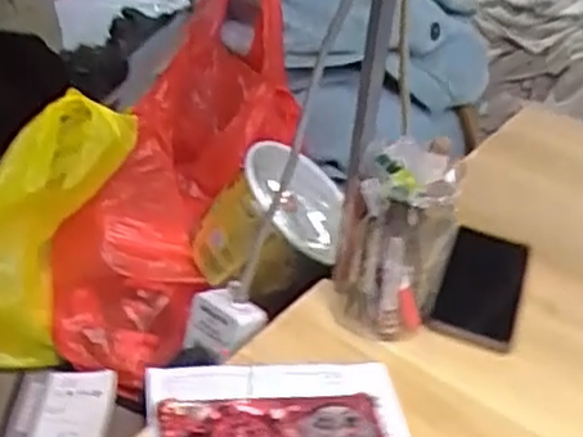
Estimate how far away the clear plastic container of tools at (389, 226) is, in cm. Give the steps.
Edges: (441, 138), (384, 340)
Physical size ≈ 17.5 cm
Size in the image = sqrt((441 - 384)^2 + (340 - 138)^2) = 210 px
Focal length ≈ 840 px
Distance from the camera = focal length * physical size / size in the image = 840 * 17.5 / 210 = 70.0 cm
